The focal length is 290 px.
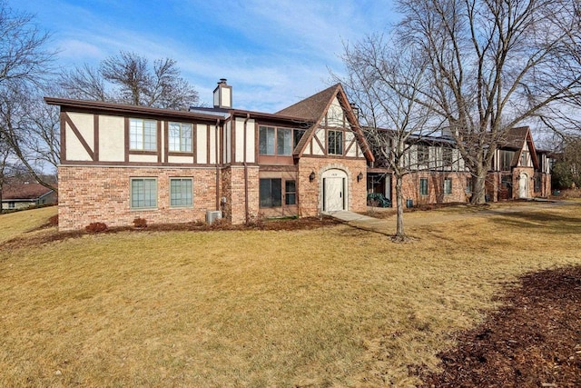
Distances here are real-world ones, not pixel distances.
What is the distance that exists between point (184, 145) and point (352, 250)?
10315mm

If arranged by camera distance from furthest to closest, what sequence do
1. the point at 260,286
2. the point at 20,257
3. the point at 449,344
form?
the point at 20,257
the point at 260,286
the point at 449,344

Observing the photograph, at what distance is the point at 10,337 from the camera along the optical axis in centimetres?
451

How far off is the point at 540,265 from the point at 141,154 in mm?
15607

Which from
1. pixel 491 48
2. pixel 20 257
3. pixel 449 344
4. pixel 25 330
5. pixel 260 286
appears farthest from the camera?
pixel 491 48

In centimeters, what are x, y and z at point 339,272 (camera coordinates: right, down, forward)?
(125, 197, 743)

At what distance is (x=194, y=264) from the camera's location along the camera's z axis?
829 cm

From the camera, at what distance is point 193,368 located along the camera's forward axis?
3672 mm

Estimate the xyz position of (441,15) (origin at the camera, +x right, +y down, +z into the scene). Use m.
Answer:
(11.10, -13.07, 21.64)

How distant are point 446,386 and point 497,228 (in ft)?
43.2

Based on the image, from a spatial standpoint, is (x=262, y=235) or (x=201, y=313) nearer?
(x=201, y=313)

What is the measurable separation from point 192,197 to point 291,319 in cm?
1187

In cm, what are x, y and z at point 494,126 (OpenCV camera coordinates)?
(1578, -520, 2281)

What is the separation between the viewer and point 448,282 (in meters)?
6.53

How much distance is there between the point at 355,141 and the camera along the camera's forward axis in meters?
18.4

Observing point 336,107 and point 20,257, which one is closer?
point 20,257

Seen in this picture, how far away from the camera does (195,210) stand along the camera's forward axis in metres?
15.5

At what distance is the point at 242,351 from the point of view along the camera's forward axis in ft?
13.3

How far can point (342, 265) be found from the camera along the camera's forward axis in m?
7.99

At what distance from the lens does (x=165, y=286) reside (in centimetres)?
663

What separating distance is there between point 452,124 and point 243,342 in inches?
444

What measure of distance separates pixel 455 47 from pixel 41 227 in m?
30.3

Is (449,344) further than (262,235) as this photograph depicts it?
No
